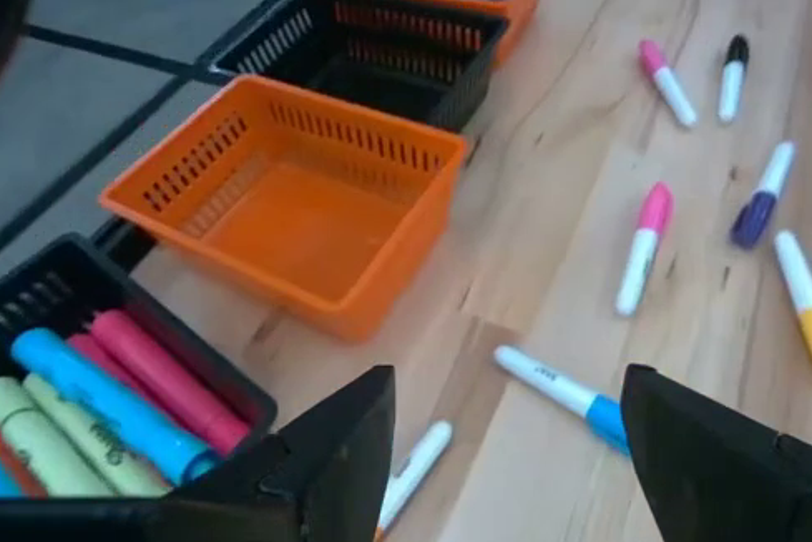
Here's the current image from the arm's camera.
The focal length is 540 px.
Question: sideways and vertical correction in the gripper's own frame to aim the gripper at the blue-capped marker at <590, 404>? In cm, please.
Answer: right 4.4 cm, then down 6.7 cm

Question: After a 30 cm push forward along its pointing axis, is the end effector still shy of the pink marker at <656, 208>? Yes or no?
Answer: no

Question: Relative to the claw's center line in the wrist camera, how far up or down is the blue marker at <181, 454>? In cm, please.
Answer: down 7.1 cm

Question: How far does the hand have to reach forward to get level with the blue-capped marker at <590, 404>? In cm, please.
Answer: roughly 10.7 cm

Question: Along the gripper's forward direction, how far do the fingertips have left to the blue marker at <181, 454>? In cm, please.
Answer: roughly 7.5 cm

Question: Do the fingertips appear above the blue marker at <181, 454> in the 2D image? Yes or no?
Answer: yes

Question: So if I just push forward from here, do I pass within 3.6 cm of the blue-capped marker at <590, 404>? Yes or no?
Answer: no

